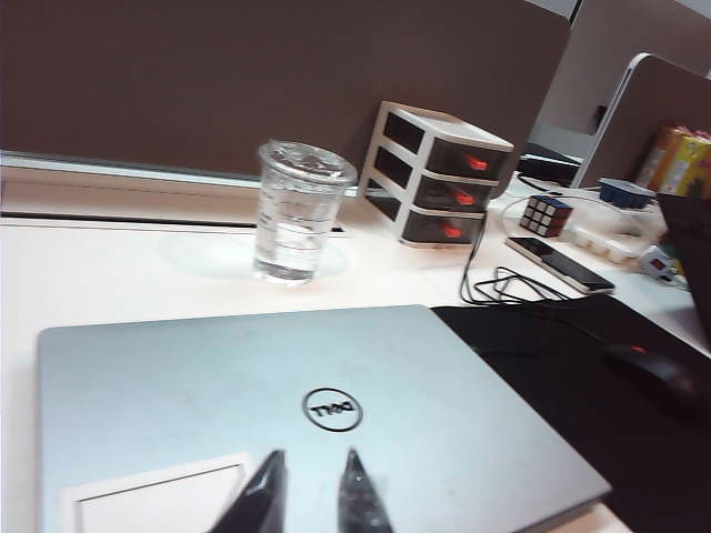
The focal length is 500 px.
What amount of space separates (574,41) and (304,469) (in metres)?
1.23

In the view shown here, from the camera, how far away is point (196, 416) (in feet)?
0.96

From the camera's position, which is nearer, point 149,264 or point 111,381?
point 111,381

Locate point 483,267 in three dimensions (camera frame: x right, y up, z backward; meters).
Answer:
(0.164, 0.001, -0.693)

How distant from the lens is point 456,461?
12.60 inches

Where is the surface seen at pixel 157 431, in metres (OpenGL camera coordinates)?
(-0.113, -0.089, -0.276)

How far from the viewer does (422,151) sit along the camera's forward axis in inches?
25.54

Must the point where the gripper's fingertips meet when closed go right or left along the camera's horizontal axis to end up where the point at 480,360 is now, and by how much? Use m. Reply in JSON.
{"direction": "right", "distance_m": 0.109}

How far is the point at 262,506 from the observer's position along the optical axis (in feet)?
0.26

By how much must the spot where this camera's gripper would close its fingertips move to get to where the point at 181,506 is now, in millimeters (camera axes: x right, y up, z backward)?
(-78, -76, -147)

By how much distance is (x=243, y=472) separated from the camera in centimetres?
26.8

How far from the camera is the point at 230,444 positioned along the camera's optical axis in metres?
0.28

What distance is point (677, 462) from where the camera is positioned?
40.5 cm

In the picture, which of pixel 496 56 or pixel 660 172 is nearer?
pixel 496 56

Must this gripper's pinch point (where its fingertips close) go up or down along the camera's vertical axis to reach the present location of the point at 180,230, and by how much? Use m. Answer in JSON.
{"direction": "up", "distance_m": 0.078}

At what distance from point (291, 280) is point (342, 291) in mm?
55

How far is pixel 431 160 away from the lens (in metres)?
0.64

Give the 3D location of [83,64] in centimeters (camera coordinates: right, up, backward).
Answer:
(-30.5, 22.0, -54.9)

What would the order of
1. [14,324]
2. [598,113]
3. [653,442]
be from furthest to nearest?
[598,113] > [653,442] > [14,324]

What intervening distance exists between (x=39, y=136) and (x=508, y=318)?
1.842 ft

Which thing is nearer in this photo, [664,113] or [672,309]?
[672,309]

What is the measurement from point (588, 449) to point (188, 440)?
29.1cm

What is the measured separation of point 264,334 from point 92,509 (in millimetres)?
171

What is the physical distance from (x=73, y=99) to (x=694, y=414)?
71.9 cm

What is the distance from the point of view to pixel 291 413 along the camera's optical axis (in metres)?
0.32

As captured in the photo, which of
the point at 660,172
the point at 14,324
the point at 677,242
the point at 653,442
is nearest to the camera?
the point at 14,324

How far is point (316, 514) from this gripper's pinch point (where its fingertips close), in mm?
187
